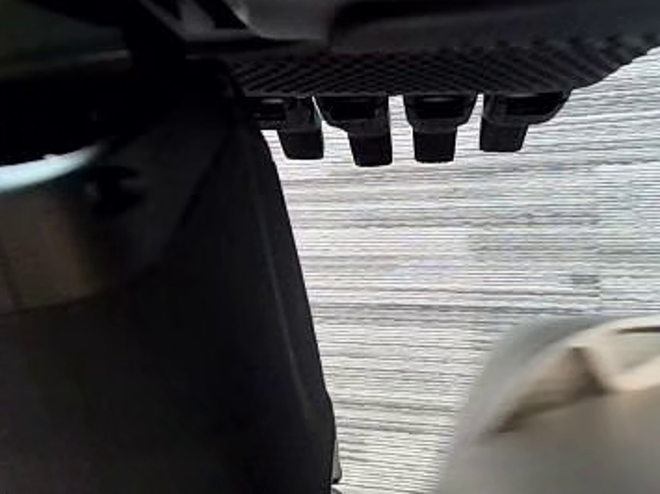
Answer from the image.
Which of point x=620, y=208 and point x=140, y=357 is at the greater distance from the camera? Point x=620, y=208
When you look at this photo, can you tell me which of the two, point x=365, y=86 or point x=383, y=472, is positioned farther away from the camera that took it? Point x=383, y=472
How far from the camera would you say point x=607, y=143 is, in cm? 54 centimeters
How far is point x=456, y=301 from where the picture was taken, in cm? 56 centimeters
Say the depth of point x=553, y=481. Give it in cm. 13 centimeters
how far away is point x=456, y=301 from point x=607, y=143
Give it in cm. 22 centimeters
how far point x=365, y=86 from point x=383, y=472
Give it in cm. 54 centimeters
